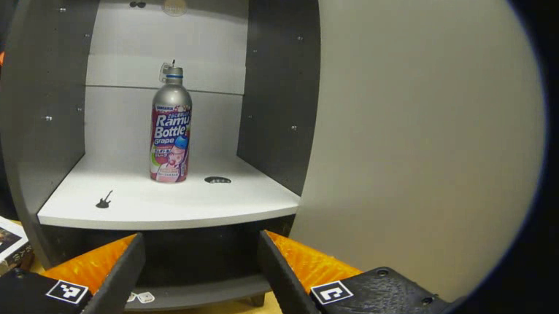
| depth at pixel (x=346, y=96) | 10.3 inches |
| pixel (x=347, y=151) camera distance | 10.4 inches |
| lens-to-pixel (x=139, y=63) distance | 14.1 inches |
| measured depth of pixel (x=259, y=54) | 16.8 inches |
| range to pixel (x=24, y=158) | 4.4 inches |
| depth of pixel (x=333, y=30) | 10.2 inches |
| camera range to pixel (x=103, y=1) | 10.6 inches |
